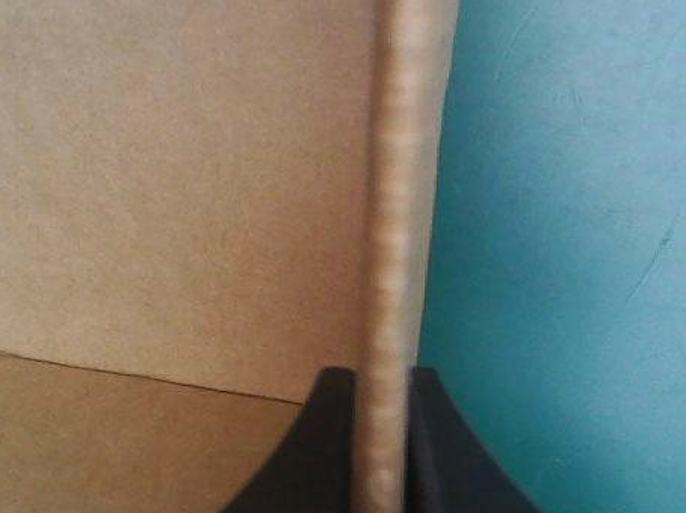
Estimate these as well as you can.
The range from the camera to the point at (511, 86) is 23.8 cm.
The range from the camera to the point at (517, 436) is 25.0 cm.
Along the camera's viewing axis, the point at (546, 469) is 24.9 cm out.
